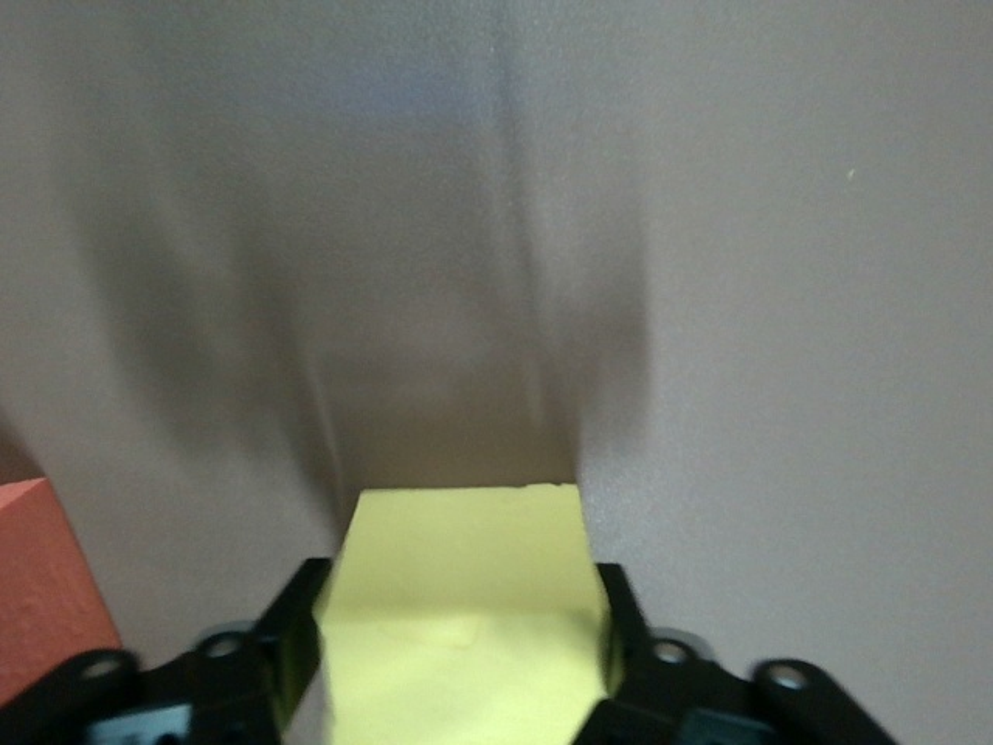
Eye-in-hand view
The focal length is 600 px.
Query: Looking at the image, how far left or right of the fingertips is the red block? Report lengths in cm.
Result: left: 11.6
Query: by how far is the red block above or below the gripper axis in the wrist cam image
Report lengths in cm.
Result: down: 0.4
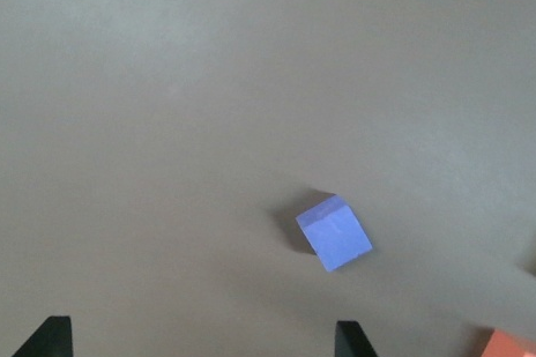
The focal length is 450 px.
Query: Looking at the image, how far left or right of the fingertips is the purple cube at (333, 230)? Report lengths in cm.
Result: right: 12.3
